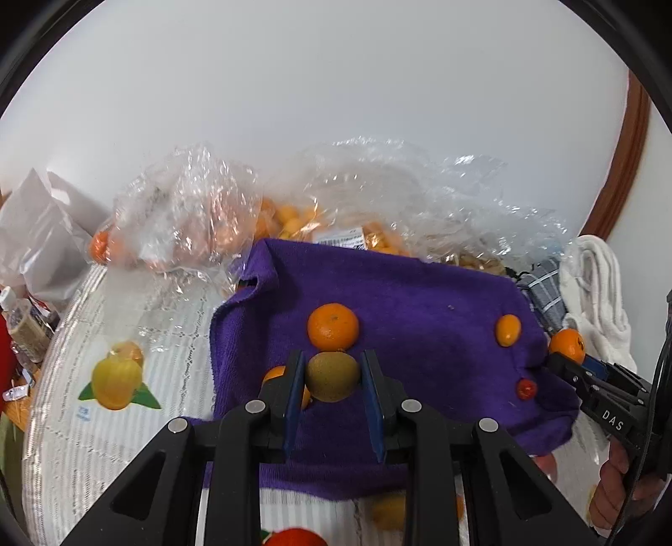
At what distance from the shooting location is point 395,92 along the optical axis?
24.8 centimetres

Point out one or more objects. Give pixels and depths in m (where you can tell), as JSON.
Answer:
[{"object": "purple towel", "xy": [420, 303], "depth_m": 0.273}, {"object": "small orange", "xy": [275, 374]}, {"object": "kumquat", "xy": [508, 330], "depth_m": 0.239}, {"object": "green-brown kiwi", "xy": [332, 376], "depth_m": 0.109}, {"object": "cherry tomato", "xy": [526, 389], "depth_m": 0.194}, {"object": "mandarin", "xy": [333, 328], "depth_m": 0.196}]

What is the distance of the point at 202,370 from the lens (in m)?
0.18

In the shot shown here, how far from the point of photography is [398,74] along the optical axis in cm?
23.0

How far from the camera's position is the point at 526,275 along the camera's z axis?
32.6cm

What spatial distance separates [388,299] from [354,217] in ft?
0.32

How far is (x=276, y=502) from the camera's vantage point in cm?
12.4

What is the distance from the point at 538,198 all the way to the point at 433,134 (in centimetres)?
26.2

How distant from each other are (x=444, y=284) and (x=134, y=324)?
0.33 metres

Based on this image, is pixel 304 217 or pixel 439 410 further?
pixel 304 217

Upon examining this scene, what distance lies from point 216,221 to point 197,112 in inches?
6.89

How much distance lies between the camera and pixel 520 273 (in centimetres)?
35.7

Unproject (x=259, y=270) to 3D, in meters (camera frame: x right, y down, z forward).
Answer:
(-0.058, -0.017, 0.201)

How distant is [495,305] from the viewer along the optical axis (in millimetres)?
288

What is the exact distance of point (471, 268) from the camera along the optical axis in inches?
12.09

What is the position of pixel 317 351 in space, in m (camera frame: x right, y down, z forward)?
(-0.012, 0.049, 0.207)

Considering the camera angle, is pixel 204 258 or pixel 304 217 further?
pixel 304 217
